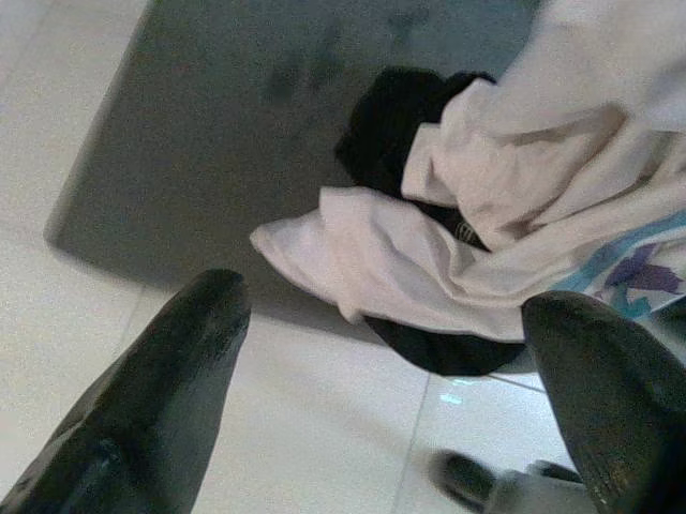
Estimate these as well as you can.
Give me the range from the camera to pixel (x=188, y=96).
About 49.3 centimeters from the camera.
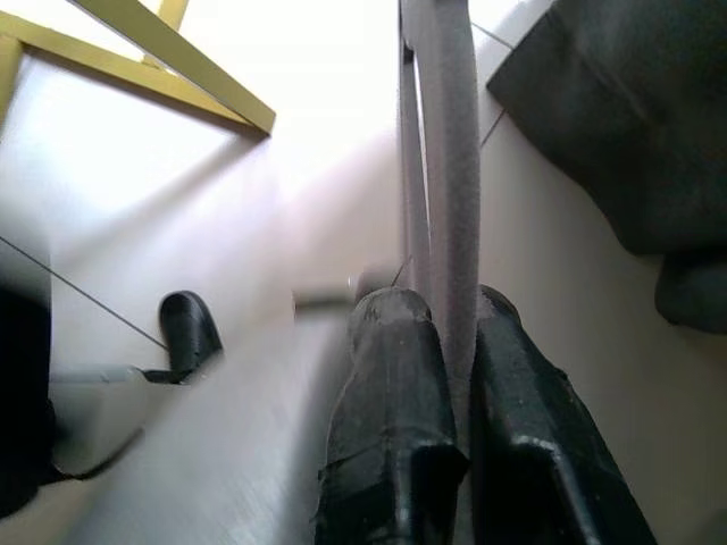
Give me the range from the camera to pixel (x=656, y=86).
About 41.4 centimeters from the camera.
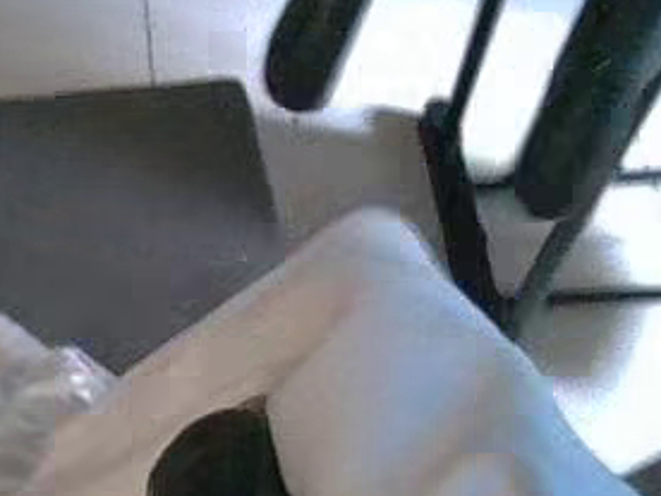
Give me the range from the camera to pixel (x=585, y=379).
About 96.8 centimeters from the camera.
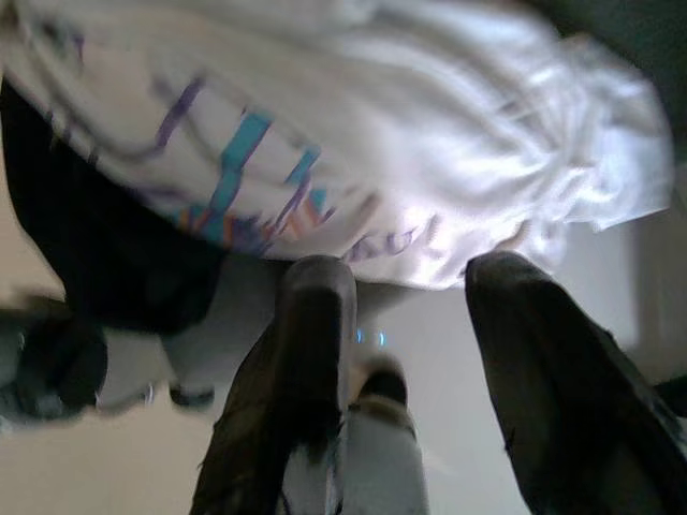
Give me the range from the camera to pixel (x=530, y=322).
About 7.1 centimeters from the camera.
